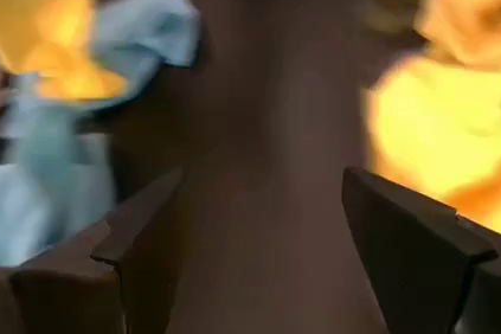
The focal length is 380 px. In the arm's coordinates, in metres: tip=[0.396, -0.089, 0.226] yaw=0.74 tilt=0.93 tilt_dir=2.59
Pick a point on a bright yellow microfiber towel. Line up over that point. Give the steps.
Bright yellow microfiber towel: pixel (486, 115)
Going straight down, the gripper lands at: (346, 289)
Offset right in the image ≈ 0.098 m
Offset up in the image ≈ 0.075 m
Image right, in the arm's axes = (cos(yaw), sin(yaw)) = (cos(0.74), sin(0.74)) = (0.738, 0.674)
Image up, in the arm's axes = (-sin(yaw), cos(yaw)) = (-0.674, 0.738)
Move = offset right × image right + offset up × image up = 0.098 × (0.738, 0.674) + 0.075 × (-0.674, 0.738) = (0.022, 0.121) m
New position = tip + move = (0.396, -0.089) + (0.022, 0.121) = (0.418, 0.032) m
Distance to move = √(0.022² + 0.121²) = 0.123 m
Lined up before moving (within 0.02 m)? 0.123 ≥ 0.02, so no
